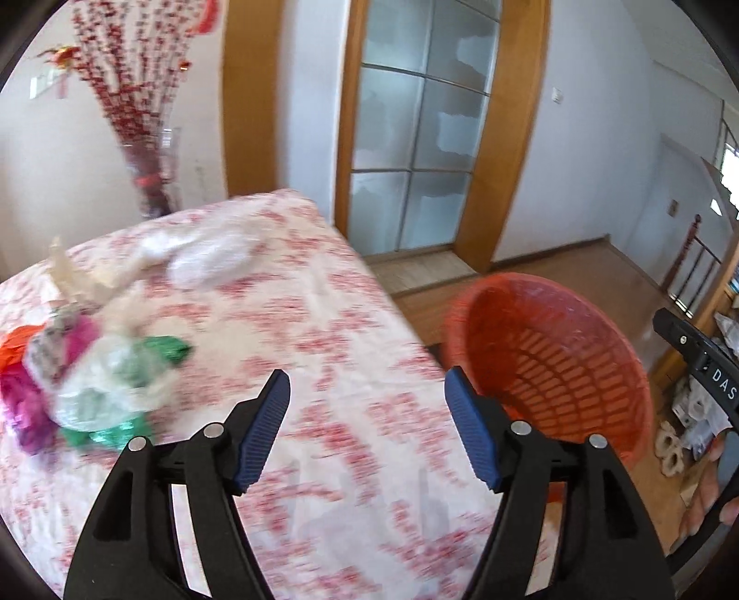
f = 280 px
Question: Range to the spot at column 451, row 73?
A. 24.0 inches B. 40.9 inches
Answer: B.

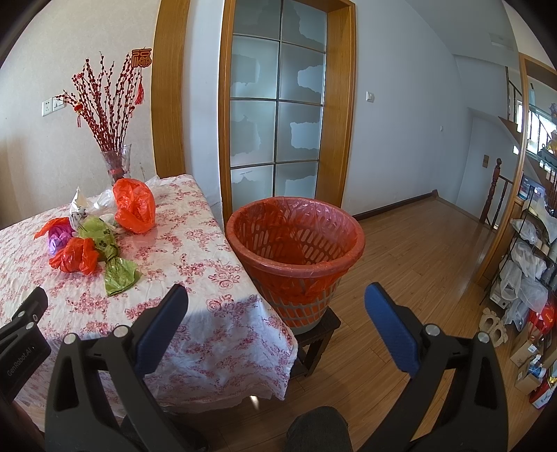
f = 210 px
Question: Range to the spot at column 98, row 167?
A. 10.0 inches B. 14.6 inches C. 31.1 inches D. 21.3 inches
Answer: C.

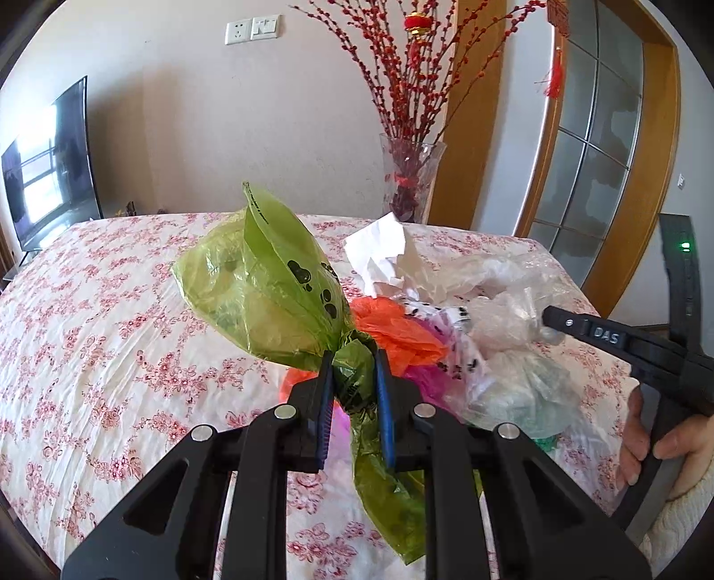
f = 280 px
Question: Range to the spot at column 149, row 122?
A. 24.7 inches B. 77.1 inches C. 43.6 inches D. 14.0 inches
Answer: A.

